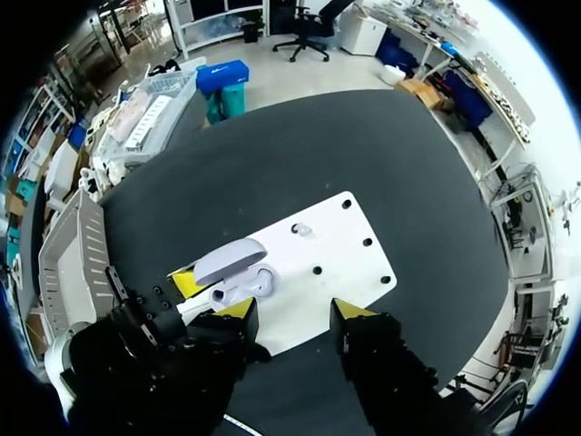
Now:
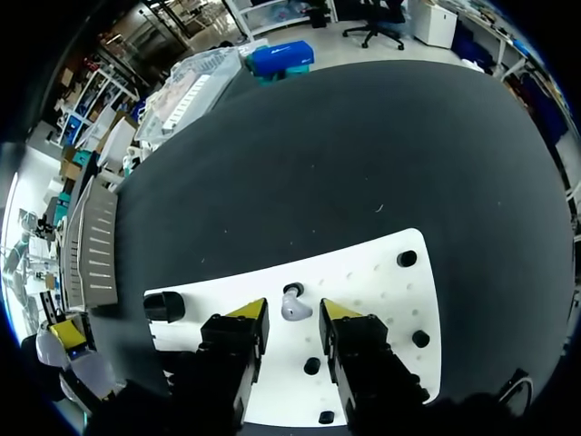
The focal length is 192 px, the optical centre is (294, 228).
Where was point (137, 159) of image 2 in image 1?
[92, 180]
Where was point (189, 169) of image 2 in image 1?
[193, 175]
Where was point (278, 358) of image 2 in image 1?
[294, 276]
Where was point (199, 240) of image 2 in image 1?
[217, 220]
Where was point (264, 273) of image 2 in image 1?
[274, 227]
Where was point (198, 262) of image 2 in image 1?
[220, 236]
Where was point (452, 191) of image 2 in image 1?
[364, 172]
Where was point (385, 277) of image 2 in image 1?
[337, 216]
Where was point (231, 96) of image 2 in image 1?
[188, 117]
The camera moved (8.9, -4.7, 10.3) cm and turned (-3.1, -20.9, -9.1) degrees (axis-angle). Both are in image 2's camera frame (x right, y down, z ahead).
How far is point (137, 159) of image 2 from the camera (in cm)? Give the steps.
In image 1: (92, 180)
Lens distortion: too large to triangulate
Estimated depth ≈ 58.5 cm
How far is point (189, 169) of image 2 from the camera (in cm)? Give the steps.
In image 1: (193, 175)
Lens distortion: too large to triangulate
Estimated depth ≈ 20.3 cm
